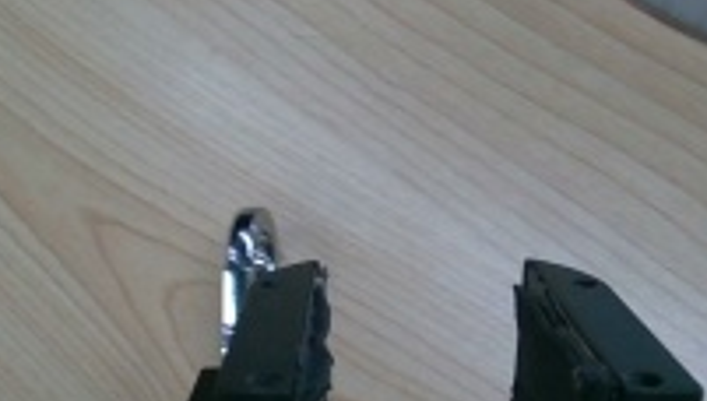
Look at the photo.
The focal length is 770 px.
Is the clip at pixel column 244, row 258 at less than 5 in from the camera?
no
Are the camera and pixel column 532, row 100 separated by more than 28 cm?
no
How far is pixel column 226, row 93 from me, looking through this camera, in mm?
206 mm from the camera.
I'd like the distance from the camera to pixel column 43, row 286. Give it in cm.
Its depth is about 18.7 cm.
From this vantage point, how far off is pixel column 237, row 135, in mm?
The depth is 200 mm.
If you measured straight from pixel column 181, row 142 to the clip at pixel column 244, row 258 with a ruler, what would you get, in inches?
2.0 in or so.
